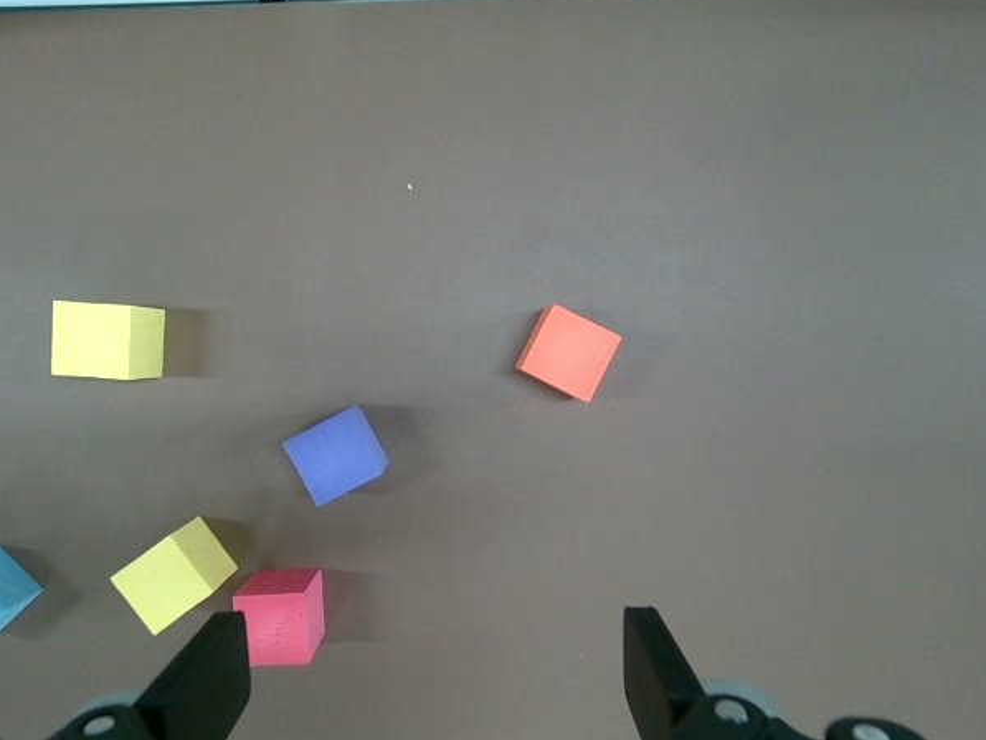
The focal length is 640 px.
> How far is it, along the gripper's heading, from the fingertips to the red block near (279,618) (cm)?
34.6 cm
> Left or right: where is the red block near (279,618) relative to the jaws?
left
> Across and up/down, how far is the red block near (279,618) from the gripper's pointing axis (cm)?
left 15.0 cm, down 17.2 cm
